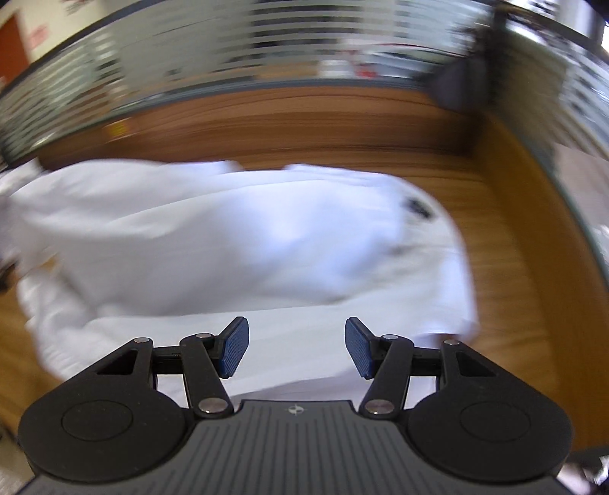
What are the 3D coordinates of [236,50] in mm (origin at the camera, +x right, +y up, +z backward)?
(-91, 349, -385)

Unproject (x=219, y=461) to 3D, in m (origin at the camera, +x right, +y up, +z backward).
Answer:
(-0.013, -0.037, -0.041)

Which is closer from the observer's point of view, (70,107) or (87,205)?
(87,205)

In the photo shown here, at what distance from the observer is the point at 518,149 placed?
31.9cm

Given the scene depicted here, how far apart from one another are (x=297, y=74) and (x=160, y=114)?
0.884 feet

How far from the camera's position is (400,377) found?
6.8 cm

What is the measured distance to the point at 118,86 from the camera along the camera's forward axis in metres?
0.42

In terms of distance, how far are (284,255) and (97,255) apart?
0.808 feet

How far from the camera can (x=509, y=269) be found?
0.33 metres

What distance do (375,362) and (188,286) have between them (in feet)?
0.83

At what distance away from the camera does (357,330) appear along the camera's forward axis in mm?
111

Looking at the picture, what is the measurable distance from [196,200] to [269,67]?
283 millimetres

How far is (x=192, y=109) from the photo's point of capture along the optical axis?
1.504 feet

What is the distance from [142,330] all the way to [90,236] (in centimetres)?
15.2

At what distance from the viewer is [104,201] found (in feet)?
1.04

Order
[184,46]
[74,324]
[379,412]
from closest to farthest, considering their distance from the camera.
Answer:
[379,412] → [74,324] → [184,46]

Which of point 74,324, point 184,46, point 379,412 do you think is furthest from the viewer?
point 184,46

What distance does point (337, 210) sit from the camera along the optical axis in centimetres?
30.9

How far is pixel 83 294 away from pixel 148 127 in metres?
0.35

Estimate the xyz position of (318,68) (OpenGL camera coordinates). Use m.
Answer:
(0.045, 0.315, -0.402)

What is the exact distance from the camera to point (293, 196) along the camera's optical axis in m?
0.30

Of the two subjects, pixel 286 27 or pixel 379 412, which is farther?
pixel 286 27
